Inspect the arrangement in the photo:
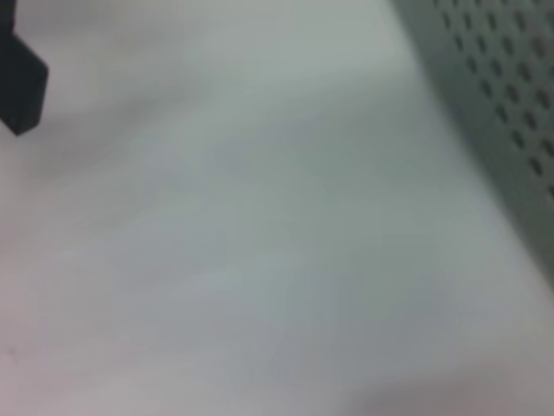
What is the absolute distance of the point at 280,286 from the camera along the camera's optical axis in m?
0.22

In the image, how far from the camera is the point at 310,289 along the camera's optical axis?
0.22m

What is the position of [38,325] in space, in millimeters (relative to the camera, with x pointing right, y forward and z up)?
(-77, 219, -38)

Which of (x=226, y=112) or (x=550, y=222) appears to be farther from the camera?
(x=226, y=112)

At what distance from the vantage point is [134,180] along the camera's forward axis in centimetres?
24.3

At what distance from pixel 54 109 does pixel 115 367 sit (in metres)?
0.10

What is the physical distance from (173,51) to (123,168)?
57mm

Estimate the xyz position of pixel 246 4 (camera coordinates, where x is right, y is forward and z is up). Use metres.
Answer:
(-0.013, 0.282, 0.087)

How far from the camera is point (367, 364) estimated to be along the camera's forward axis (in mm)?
212

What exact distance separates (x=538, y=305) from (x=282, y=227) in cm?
9.1

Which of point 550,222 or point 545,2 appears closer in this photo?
point 545,2

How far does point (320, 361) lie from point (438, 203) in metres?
0.07

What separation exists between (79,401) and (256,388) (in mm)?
54

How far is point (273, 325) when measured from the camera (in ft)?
0.72

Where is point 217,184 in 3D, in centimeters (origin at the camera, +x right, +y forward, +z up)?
(-2.2, 24.2, 0.9)

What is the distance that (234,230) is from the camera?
23.4 cm

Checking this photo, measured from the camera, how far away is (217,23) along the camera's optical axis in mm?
277

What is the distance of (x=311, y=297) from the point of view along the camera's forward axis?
222 mm

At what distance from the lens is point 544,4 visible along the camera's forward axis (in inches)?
6.53

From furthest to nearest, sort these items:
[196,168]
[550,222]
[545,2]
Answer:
[196,168]
[550,222]
[545,2]

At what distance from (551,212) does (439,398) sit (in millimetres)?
67

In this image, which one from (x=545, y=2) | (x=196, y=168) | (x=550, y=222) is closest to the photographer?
(x=545, y=2)
